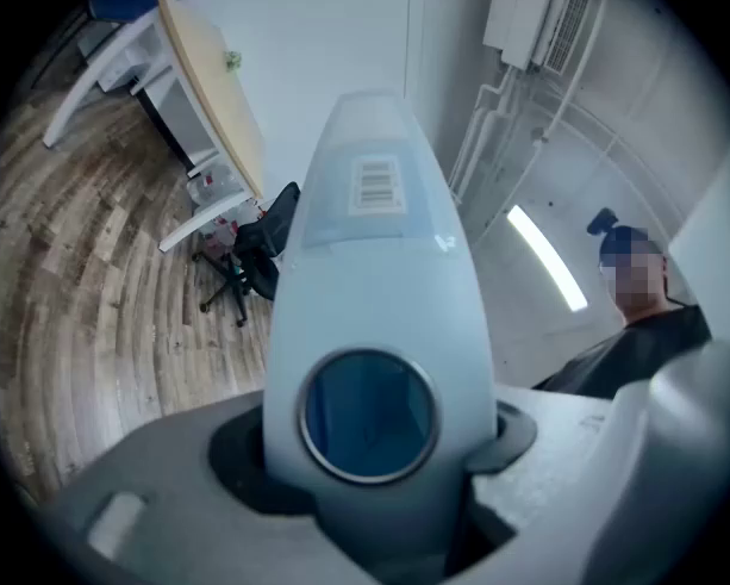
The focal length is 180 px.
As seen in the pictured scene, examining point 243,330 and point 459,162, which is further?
point 459,162

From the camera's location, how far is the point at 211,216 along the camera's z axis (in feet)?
2.79

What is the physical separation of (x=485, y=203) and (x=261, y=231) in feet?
11.91

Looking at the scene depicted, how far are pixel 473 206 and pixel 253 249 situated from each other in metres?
3.56

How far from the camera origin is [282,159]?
1.53 meters

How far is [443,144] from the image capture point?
196.2 centimetres

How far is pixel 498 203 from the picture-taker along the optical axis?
2.62 m

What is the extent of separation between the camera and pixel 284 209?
1.36m

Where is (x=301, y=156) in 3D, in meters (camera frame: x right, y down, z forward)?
(-0.673, -1.443, 1.593)

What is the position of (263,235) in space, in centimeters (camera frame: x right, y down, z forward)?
(-76.2, -43.1, 122.3)

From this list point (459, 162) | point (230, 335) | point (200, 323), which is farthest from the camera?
point (459, 162)

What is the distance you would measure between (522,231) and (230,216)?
123.01 inches

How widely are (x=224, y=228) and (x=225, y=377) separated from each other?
4.429 feet

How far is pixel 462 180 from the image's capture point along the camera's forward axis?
206.7 centimetres

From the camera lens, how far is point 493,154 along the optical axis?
1.80 meters

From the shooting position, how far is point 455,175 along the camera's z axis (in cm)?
212.8

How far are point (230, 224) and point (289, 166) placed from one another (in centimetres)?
87.7

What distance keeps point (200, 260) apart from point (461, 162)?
3.11m

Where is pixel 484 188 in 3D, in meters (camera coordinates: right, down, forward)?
(2.001, -1.757, 2.458)

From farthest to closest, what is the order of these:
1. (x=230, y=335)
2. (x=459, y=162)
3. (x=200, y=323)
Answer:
(x=459, y=162), (x=230, y=335), (x=200, y=323)

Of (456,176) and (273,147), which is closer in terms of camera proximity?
(273,147)

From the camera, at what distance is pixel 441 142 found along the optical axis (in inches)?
75.64

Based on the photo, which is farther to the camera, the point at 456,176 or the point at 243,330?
the point at 456,176
